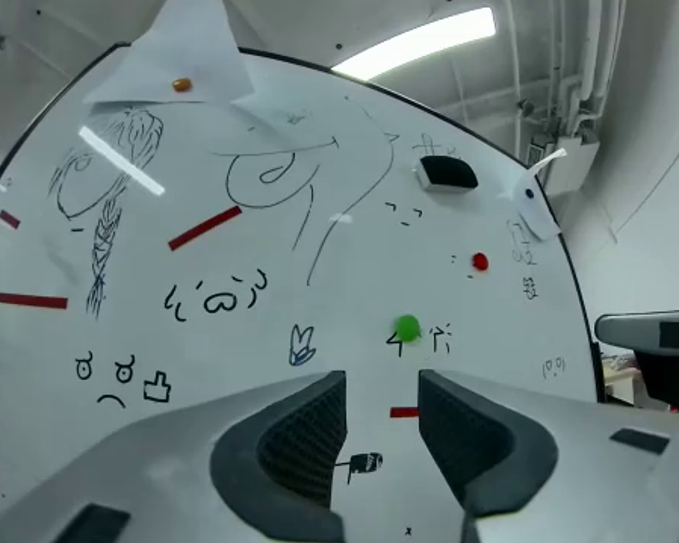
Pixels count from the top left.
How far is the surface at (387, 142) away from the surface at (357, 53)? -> 132.0 centimetres
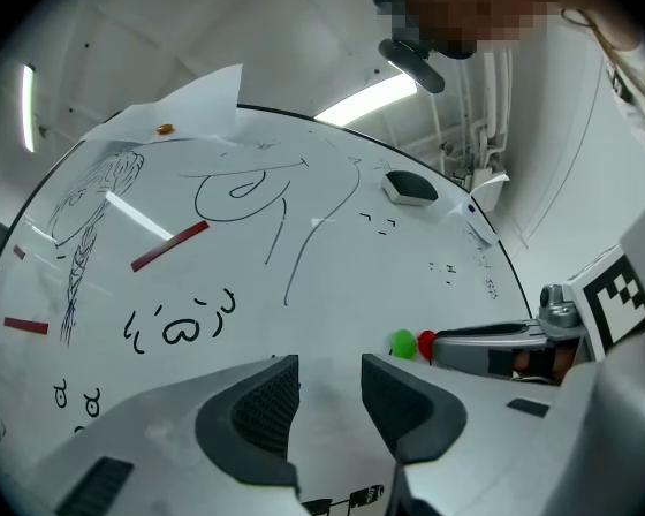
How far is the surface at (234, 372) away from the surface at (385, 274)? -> 16.9 centimetres
